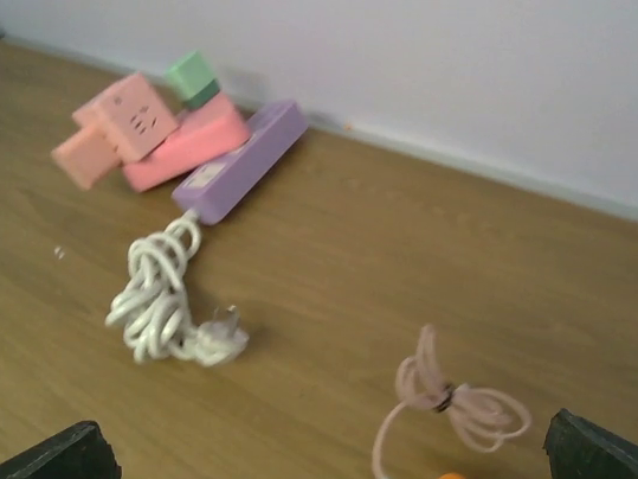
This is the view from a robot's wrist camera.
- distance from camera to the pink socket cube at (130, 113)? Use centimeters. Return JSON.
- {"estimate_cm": 41.9}
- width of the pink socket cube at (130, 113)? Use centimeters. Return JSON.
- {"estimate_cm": 6.4}
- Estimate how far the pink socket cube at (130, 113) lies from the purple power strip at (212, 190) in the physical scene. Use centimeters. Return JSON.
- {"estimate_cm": 10.8}
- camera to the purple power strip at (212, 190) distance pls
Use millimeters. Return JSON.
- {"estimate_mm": 407}
